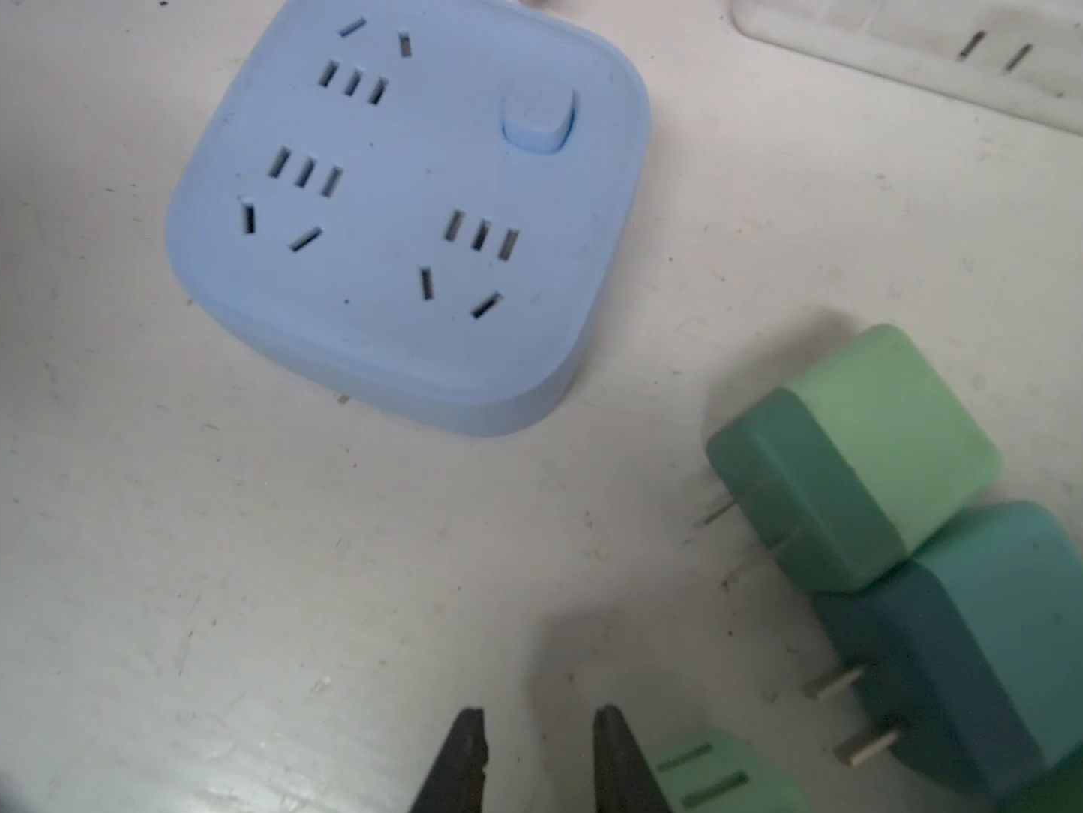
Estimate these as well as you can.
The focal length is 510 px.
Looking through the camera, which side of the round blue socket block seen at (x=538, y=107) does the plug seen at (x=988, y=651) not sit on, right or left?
Left
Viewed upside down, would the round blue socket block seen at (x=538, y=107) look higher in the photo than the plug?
No
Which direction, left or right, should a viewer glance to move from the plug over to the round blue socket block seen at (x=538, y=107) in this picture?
Left
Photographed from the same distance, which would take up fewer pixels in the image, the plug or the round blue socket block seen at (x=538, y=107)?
The round blue socket block
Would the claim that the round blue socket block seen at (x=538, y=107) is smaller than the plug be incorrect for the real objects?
No
